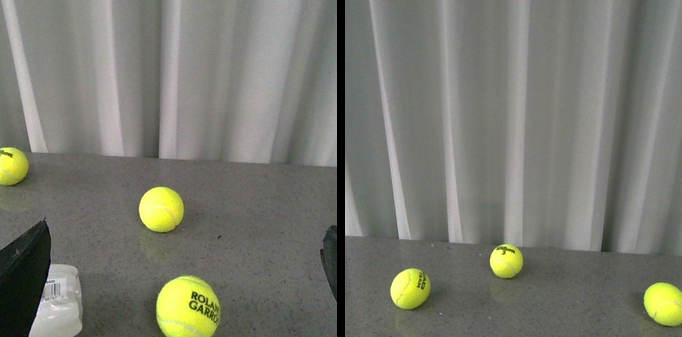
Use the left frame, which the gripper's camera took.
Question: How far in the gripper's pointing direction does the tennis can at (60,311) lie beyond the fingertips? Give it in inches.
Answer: approximately 5.1 inches

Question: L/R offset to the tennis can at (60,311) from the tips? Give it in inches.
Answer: left by 4.1 inches

